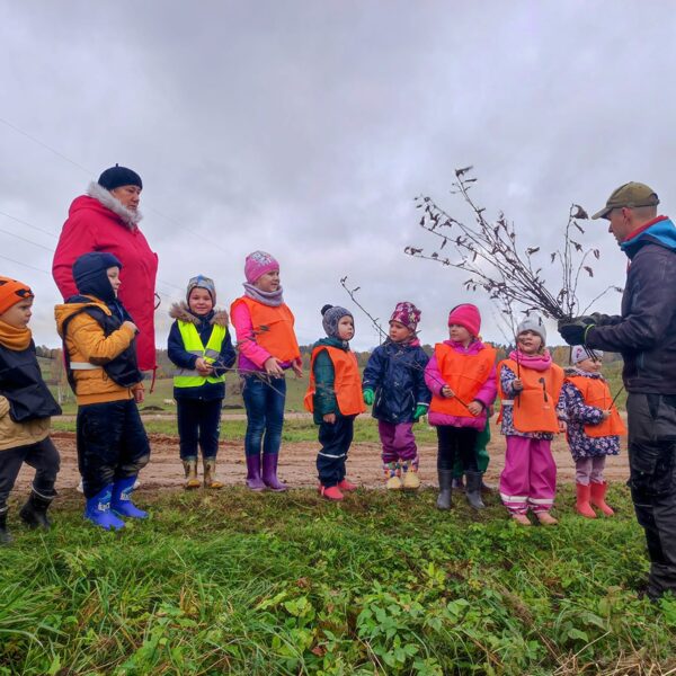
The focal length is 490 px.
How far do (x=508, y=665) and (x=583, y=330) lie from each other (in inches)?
85.0

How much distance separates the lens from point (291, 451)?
907 centimetres

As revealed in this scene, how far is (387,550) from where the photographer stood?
3271 millimetres

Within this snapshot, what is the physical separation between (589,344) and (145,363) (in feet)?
11.9

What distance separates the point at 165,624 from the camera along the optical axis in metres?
2.28

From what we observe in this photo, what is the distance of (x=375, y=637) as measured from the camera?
7.59 feet

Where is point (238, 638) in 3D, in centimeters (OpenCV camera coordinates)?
(-45, 136, 223)

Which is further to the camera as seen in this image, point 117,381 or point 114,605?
point 117,381

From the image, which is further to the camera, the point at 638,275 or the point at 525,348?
the point at 525,348

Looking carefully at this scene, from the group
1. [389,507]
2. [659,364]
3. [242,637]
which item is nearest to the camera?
[242,637]

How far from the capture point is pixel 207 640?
2.19 m

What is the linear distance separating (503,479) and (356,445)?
5866 millimetres

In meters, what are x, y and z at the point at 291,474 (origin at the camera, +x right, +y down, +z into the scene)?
(-0.61, 1.80, 6.47)

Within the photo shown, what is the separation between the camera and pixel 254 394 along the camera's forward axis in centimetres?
488

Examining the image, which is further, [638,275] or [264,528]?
[264,528]

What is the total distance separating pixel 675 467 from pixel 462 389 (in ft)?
6.72

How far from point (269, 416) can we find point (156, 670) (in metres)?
3.00

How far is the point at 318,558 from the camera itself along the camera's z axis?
10.6ft

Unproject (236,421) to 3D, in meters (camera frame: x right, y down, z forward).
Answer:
(-3.39, 2.79, 16.41)

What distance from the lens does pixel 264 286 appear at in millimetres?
5066

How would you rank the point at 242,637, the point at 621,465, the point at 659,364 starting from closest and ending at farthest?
the point at 242,637
the point at 659,364
the point at 621,465

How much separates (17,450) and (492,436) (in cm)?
1088

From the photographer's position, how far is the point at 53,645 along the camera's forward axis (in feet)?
7.23
